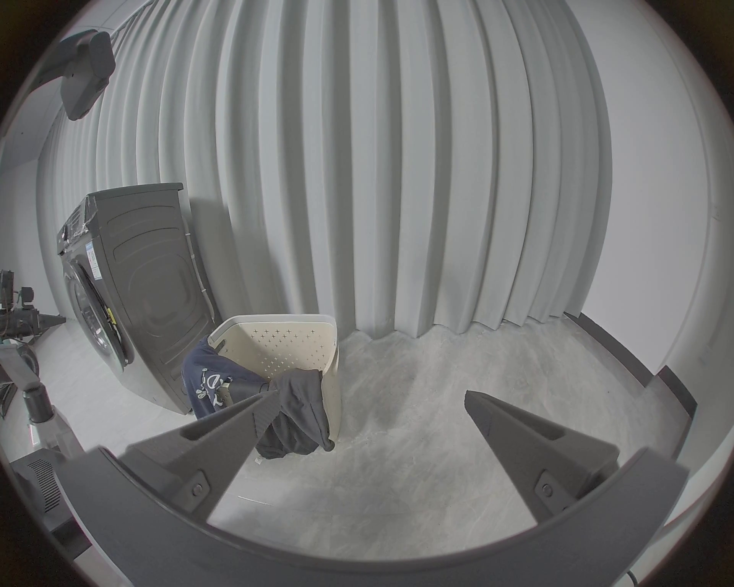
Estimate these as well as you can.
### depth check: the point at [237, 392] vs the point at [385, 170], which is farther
point at [385, 170]

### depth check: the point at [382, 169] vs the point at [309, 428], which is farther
point at [382, 169]

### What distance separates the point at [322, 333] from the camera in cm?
60.9

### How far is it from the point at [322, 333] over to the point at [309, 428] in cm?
29.8

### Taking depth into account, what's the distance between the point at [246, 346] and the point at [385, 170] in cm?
81.6

